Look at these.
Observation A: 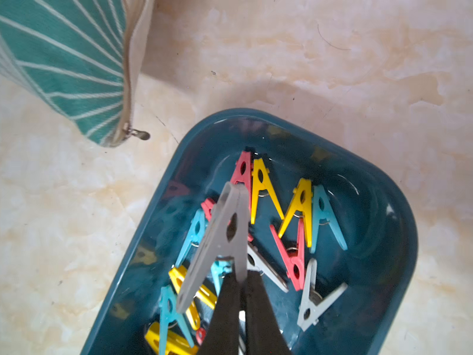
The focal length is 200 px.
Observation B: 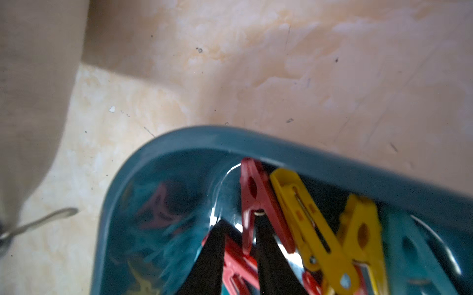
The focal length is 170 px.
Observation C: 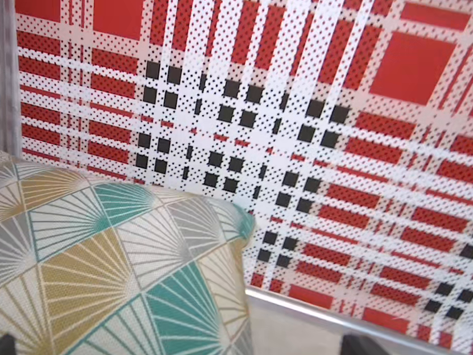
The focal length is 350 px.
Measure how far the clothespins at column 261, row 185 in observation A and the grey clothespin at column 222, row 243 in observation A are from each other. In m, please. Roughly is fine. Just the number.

0.10

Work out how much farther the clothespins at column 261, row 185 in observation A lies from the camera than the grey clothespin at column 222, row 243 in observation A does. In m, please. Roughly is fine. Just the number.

0.09

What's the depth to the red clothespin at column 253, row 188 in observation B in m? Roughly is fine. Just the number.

0.10

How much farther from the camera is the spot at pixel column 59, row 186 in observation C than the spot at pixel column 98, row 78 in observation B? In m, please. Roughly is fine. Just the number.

0.19

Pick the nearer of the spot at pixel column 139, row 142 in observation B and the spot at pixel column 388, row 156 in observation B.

spot at pixel column 388, row 156 in observation B

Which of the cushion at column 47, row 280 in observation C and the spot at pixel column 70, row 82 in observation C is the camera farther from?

spot at pixel column 70, row 82 in observation C

